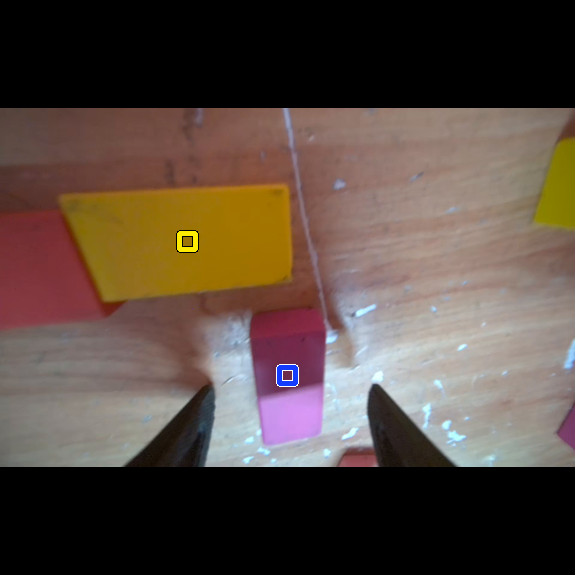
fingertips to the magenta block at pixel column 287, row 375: 0.1 cm left, 2.3 cm up, 0.8 cm back
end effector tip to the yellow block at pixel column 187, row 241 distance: 7.8 cm
